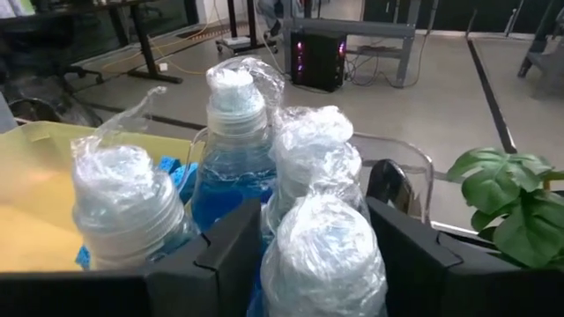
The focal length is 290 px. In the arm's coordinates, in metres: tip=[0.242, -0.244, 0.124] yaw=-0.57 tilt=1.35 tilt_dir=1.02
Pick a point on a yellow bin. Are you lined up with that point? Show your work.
Yellow bin: at (40, 236)
Spot straight below the gripper: (315, 206)
Error right in the image ≈ -0.263 m
Error up in the image ≈ 0.107 m (as if seen from straight overhead; perspective puts the point's pixel below the landing spot)
Image right, in the arm's axes = (cos(yaw), sin(yaw)) = (cos(-0.57), sin(-0.57)) = (0.842, -0.540)
Image up, in the arm's axes = (-sin(yaw), cos(yaw)) = (0.540, 0.842)
Move = error right · image right + error up · image up = -0.263 · (0.842, -0.540) + 0.107 · (0.540, 0.842) = (-0.164, 0.232) m
New position = tip + move = (0.242, -0.244) + (-0.164, 0.232) = (0.078, -0.012) m
Distance to move = √((-0.164)² + 0.232²) = 0.284 m
Lined up (within 0.02 m)? 0.284 ≥ 0.02, so no
